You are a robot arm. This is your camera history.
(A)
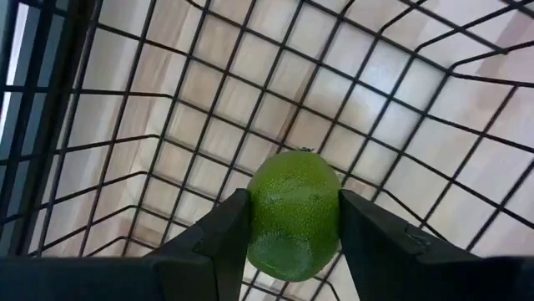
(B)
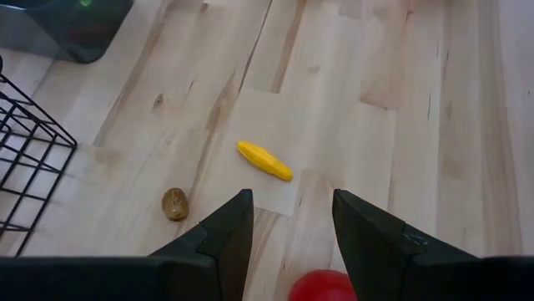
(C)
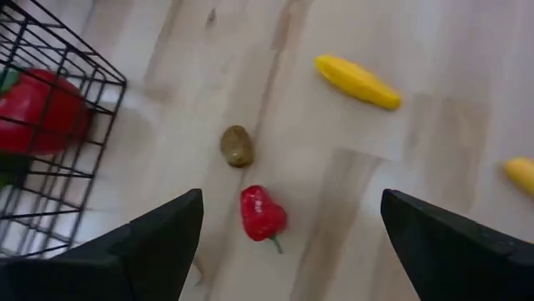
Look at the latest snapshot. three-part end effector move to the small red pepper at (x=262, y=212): left by 0.6 in, down by 1.4 in and forward by 1.8 in
